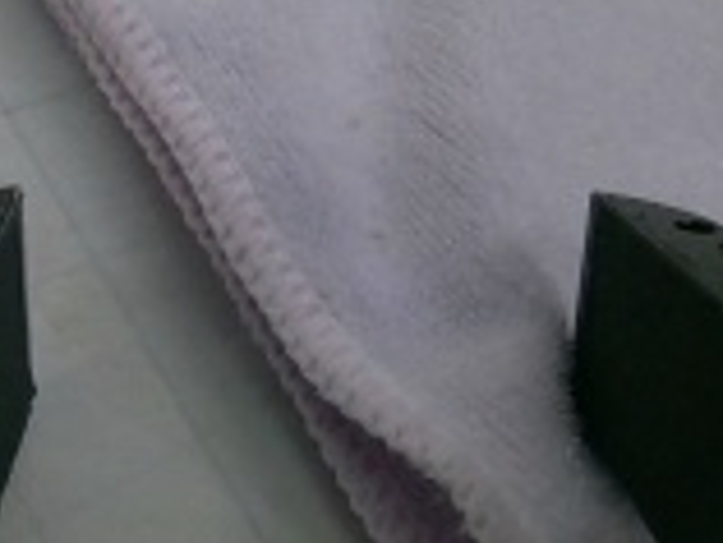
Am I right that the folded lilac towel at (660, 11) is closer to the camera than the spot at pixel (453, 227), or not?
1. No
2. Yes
1
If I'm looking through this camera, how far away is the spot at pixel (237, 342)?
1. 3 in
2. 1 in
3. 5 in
3
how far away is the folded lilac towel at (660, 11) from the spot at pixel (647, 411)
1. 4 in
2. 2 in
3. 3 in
1
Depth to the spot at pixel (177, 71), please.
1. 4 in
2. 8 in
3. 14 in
1
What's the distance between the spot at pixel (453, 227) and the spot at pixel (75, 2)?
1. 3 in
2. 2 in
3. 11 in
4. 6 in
2
